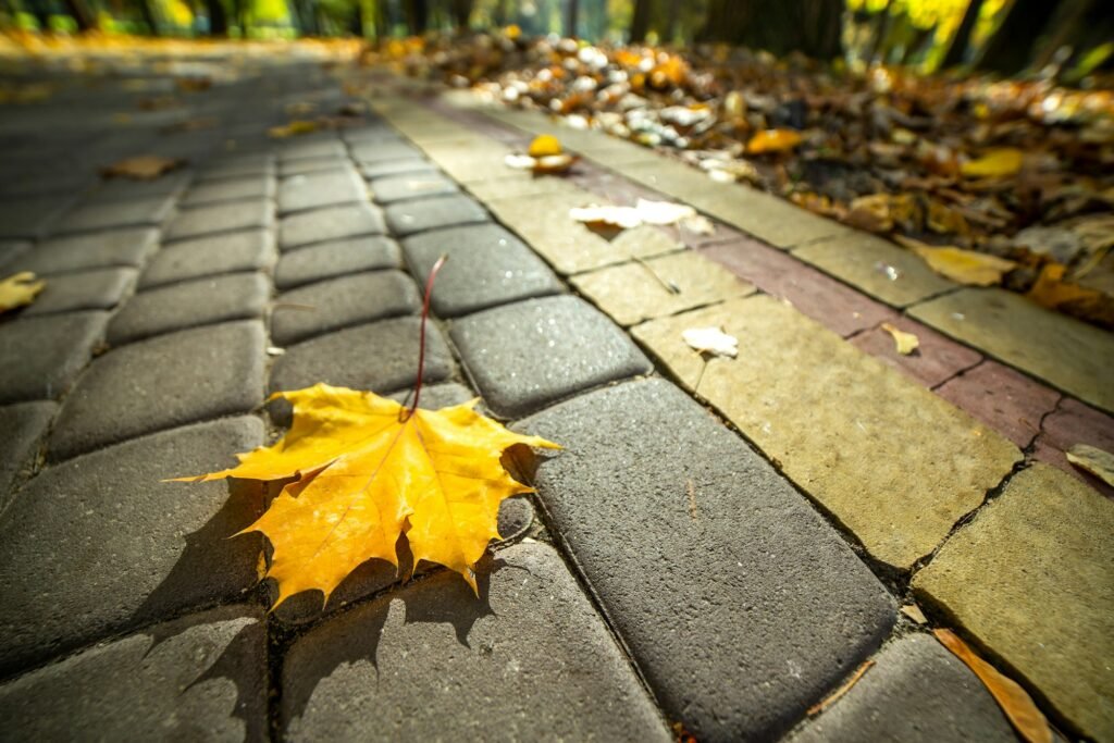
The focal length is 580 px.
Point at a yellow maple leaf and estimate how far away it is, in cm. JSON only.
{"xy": [380, 484], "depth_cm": 20.3}
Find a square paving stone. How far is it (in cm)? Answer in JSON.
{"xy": [841, 425], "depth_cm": 24.4}
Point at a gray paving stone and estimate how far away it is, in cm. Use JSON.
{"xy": [161, 385], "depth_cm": 26.4}
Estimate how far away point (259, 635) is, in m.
0.176
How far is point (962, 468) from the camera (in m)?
0.226
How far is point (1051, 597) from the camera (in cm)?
18.7
